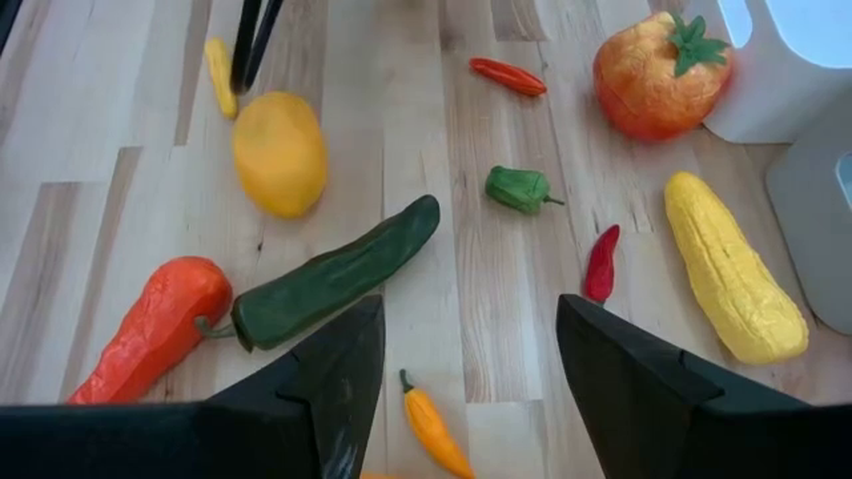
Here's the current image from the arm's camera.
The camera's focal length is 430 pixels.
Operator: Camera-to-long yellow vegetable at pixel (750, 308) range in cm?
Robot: 22.8
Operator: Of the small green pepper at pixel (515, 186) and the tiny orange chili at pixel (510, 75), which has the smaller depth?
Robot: small green pepper
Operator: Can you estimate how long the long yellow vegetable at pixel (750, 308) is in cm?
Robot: 11.1
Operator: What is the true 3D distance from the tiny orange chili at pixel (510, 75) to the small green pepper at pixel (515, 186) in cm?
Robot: 9.7
